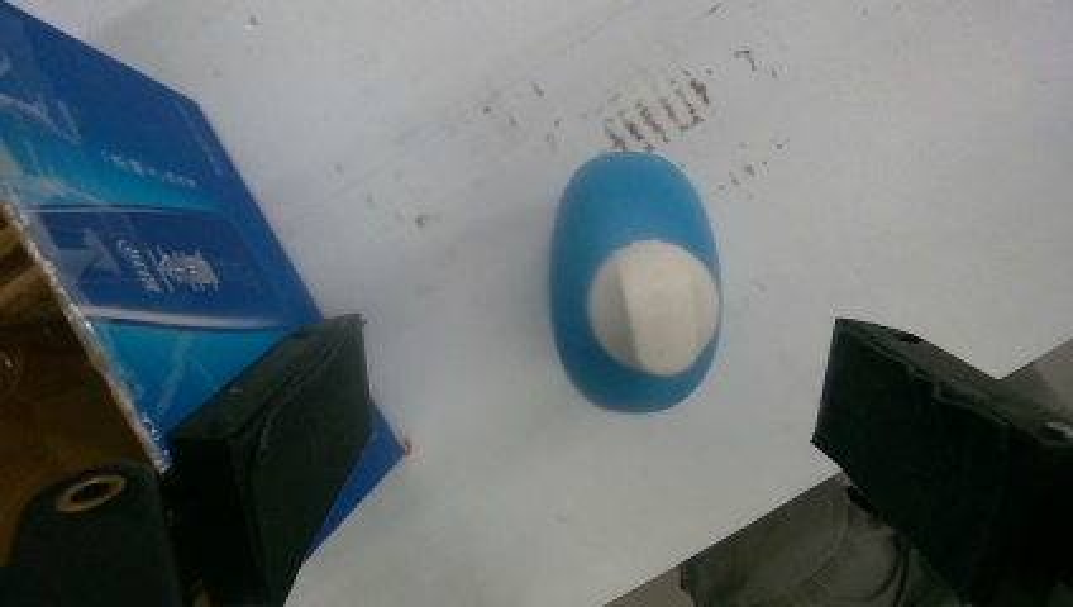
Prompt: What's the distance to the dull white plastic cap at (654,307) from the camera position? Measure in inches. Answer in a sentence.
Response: The dull white plastic cap at (654,307) appears at a camera distance of 5.1 in.

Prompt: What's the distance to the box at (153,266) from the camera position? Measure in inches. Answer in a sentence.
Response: The box at (153,266) appears at a camera distance of 8.1 in.

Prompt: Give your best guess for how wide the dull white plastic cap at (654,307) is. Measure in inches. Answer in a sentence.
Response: The width across the dull white plastic cap at (654,307) works out to 1.2 in.

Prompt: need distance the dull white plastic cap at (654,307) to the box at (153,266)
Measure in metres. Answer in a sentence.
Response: A straight line from the dull white plastic cap at (654,307) to the box at (153,266) would be 0.188 m long.

